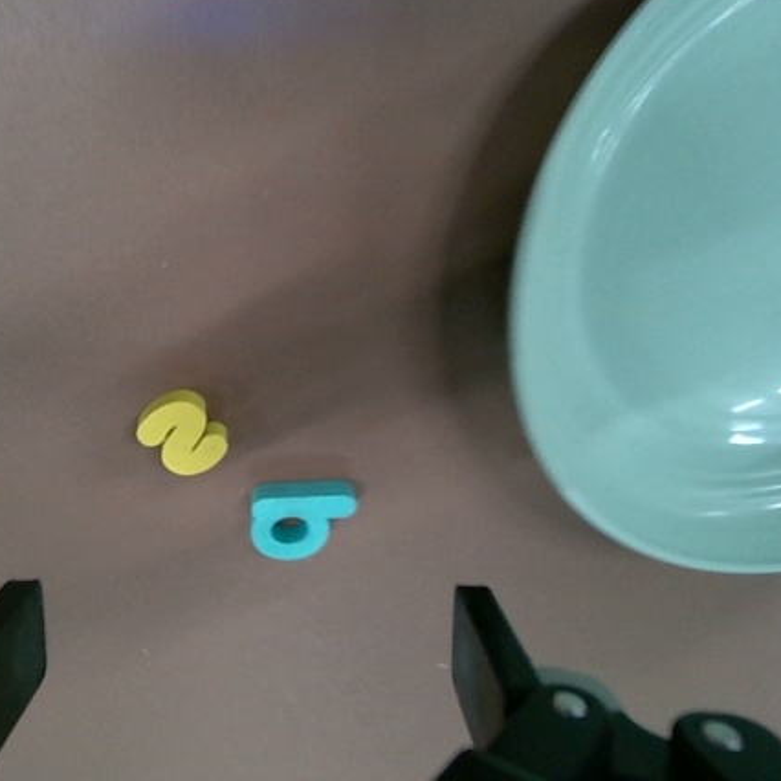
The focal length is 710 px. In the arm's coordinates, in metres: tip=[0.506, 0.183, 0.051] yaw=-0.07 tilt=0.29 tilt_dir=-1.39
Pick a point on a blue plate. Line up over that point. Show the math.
Blue plate: at (697, 277)
Spot straight below the gripper: (249, 466)
Offset right in the image ≈ 0.126 m
Offset up in the image ≈ 0.058 m
Image right, in the arm's axes = (cos(yaw), sin(yaw)) = (cos(-0.07), sin(-0.07)) = (0.998, -0.070)
Image up, in the arm's axes = (-sin(yaw), cos(yaw)) = (0.070, 0.998)
Move = offset right · image right + offset up · image up = 0.126 · (0.998, -0.070) + 0.058 · (0.070, 0.998) = (0.130, 0.049) m
Goal = tip + move = (0.506, 0.183) + (0.130, 0.049) = (0.636, 0.232) m
Length of the move = √(0.130² + 0.049²) = 0.139 m
Lined up already (within 0.02 m)? 0.139 ≥ 0.02, so no
